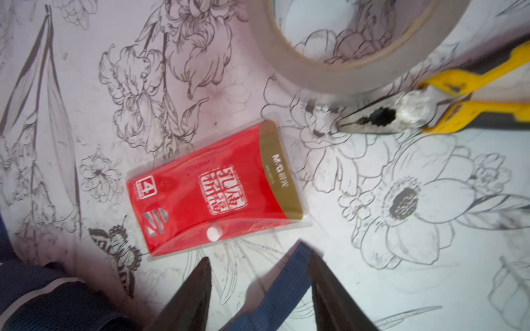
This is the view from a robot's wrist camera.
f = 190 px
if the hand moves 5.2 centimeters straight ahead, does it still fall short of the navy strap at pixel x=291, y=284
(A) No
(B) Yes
(A) No
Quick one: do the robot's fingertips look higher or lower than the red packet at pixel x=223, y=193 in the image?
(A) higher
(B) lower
(B) lower
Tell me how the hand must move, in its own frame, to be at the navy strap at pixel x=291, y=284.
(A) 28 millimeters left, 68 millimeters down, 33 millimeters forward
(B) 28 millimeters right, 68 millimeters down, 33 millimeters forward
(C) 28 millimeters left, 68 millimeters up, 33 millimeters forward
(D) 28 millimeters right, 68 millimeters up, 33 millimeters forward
(B) 28 millimeters right, 68 millimeters down, 33 millimeters forward
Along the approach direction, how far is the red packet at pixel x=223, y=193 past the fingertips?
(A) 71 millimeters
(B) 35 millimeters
(A) 71 millimeters
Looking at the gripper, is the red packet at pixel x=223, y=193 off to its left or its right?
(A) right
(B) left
(B) left
